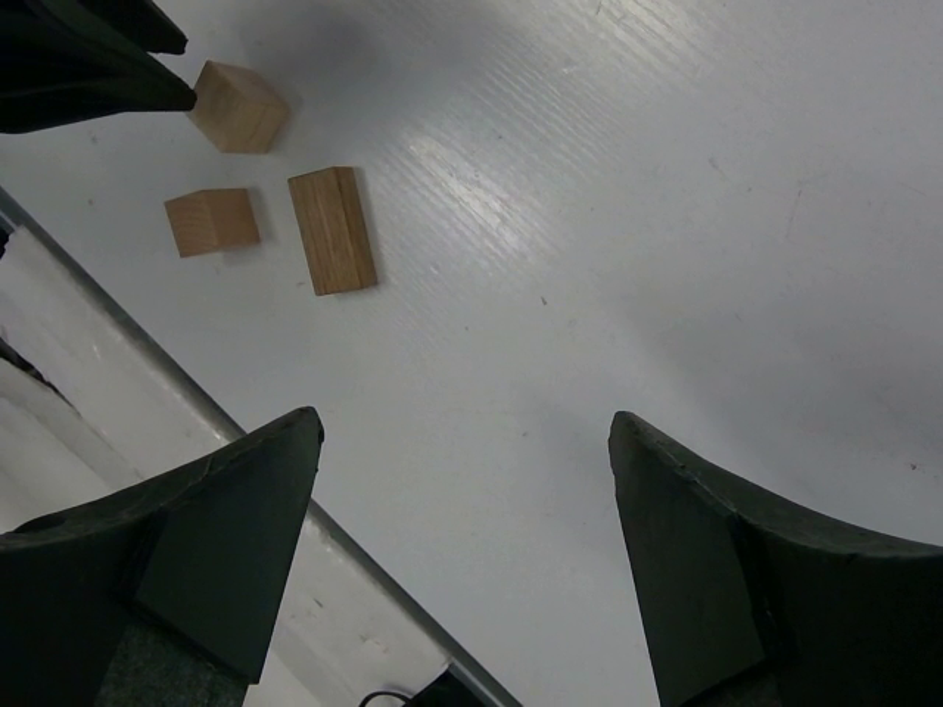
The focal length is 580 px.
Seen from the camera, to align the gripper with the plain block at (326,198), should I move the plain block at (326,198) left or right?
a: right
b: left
a
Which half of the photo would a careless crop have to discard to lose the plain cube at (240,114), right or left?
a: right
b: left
b
